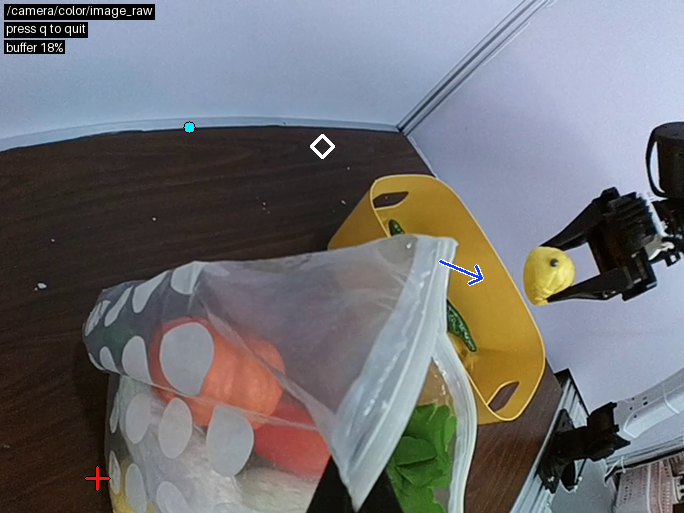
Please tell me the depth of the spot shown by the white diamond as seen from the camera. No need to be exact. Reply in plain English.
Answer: Depth: 57 cm.
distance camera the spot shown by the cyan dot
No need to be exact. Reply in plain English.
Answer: Approximately 43 cm.
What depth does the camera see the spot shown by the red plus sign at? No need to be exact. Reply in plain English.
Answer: Depth: 20 cm.
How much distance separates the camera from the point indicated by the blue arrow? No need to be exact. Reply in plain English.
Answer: Estimated at 51 cm.
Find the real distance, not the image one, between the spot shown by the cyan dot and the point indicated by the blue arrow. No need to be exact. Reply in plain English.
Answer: Estimated: 46 cm.
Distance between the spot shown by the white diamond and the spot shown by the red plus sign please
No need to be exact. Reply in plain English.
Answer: Estimated: 54 cm.
